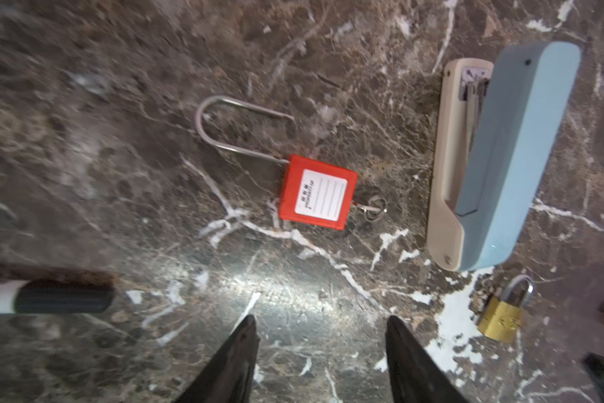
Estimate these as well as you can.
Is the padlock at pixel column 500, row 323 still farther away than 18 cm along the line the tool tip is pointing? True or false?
false

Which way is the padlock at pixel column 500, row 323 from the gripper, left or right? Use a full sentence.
Relative to the gripper, the padlock at pixel column 500, row 323 is on the right.

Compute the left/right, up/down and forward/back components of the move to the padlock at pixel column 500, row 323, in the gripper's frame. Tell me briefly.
Shift 19.1 cm right, 12.9 cm down and 9.5 cm forward.

